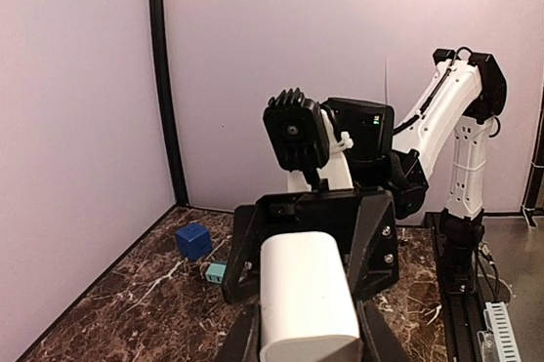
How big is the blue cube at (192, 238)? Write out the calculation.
True size ≈ 7.7 cm
Opposite edges: (186, 225), (202, 256)
Size in pixels = √((202 - 186)² + (256 - 225)²) = 35 px
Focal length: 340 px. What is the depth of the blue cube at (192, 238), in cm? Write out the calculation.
Distance = focal length · true size / size in pixels = 340 · 7.7 / 35 = 74.8 cm
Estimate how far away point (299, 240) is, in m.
0.104
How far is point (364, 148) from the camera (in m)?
0.300
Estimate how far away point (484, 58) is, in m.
0.406
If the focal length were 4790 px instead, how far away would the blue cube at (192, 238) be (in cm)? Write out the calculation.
Distance = focal length · true size / size in pixels = 4790 · 7.7 / 35 = 1053.8 cm
